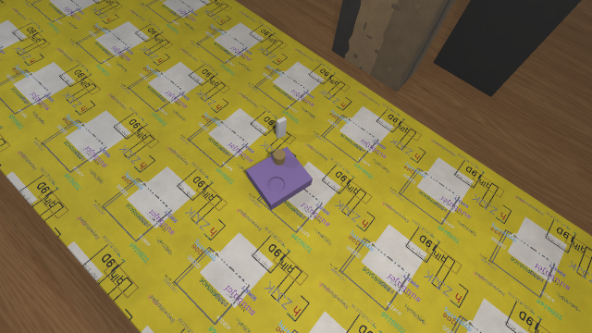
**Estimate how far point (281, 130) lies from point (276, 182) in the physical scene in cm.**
11.6

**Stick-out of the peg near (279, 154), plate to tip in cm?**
2.3

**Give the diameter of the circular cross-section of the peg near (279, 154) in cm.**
2.3

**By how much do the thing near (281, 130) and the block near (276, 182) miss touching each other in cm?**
3.9

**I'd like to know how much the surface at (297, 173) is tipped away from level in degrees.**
0

